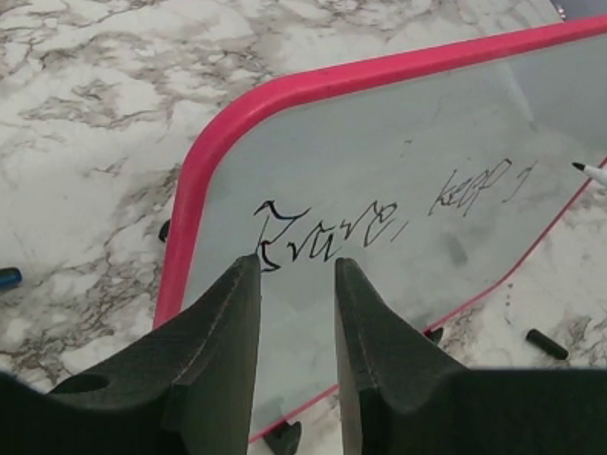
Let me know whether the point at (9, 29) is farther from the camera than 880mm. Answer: Nope.
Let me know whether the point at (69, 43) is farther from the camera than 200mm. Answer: Yep.
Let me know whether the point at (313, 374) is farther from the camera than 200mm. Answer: Yep.
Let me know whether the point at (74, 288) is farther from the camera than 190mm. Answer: Yep.
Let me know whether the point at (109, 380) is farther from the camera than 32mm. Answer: Yep.
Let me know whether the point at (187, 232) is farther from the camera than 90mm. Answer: Yep.
